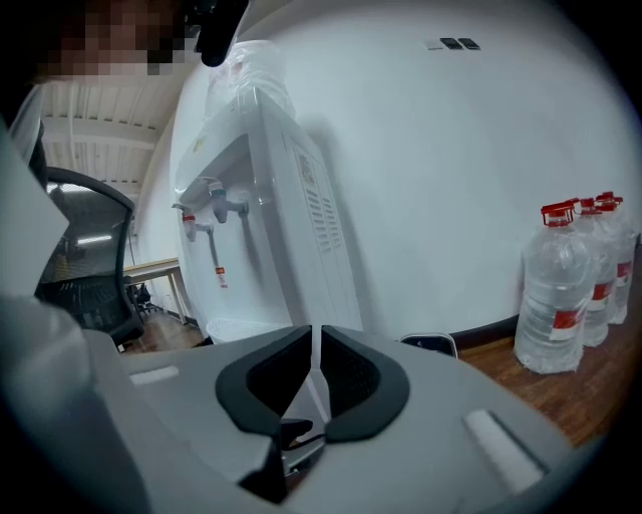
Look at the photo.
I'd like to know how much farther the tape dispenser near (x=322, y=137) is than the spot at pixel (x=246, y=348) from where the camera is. Not found.
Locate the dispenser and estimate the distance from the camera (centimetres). (x=270, y=200), 16.6 cm
